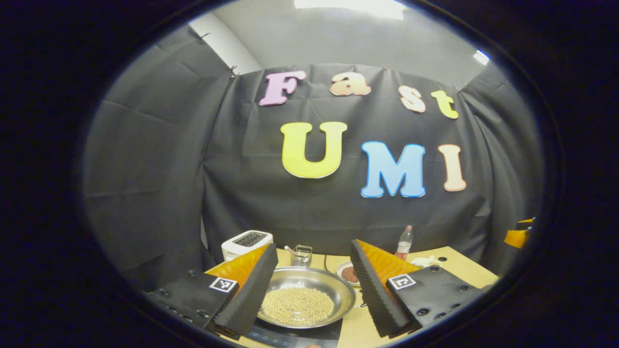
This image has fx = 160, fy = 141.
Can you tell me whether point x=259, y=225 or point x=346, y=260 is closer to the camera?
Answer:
point x=346, y=260
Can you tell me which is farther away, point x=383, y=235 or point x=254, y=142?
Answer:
point x=254, y=142
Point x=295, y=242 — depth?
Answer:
755 millimetres
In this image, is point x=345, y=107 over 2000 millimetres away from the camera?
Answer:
nope
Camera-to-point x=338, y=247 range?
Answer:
722 millimetres
